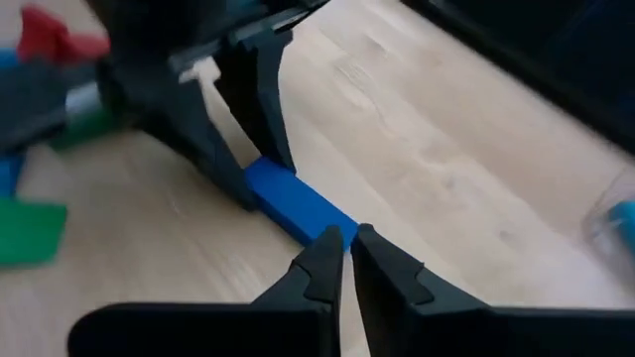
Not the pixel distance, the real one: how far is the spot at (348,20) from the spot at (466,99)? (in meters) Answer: Looks like 0.155 meters.
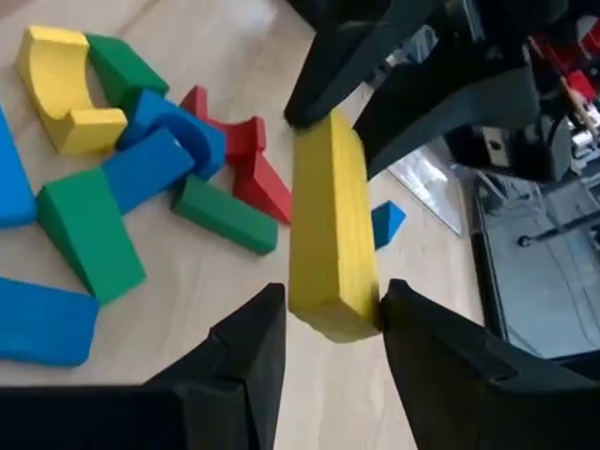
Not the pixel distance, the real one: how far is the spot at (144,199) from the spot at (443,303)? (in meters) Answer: Looks like 0.348 meters.
